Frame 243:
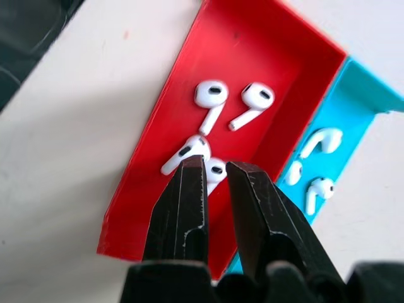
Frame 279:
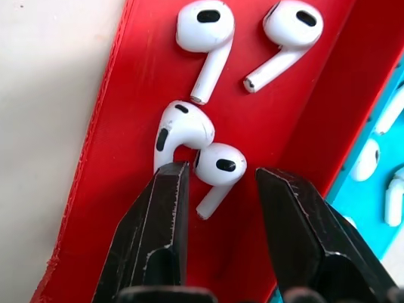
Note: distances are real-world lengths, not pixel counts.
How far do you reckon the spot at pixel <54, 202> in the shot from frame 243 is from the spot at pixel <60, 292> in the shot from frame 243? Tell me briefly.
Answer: Roughly 6.2 centimetres in a straight line.
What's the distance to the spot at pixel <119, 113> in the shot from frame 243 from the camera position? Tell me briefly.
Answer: 14.0 centimetres, roughly.
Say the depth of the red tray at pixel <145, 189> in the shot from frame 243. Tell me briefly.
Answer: Roughly 15.3 centimetres.
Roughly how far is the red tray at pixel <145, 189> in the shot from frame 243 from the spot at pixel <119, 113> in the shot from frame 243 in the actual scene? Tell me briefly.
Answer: Approximately 4.8 centimetres.
